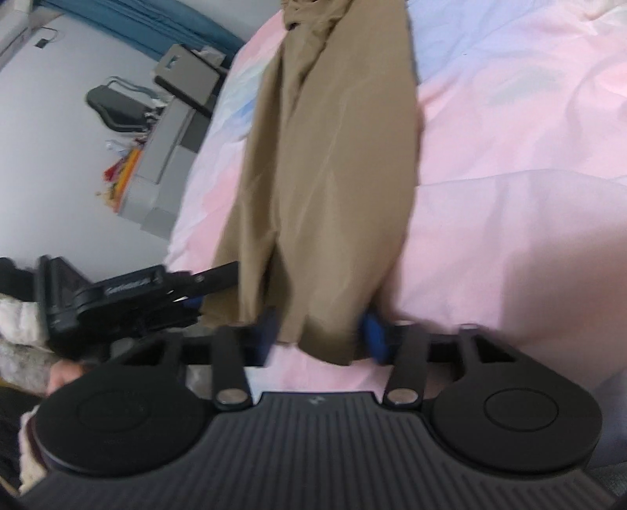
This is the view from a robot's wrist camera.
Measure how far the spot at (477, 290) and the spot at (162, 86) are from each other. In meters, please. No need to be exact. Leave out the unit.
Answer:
1.52
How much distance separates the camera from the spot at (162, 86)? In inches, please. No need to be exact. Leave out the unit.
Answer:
44
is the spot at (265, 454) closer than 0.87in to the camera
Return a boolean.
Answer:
false
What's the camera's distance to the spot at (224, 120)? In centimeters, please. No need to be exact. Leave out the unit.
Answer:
53
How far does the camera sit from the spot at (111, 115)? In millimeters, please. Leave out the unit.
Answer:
1299
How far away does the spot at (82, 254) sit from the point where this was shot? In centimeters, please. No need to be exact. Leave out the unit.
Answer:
116
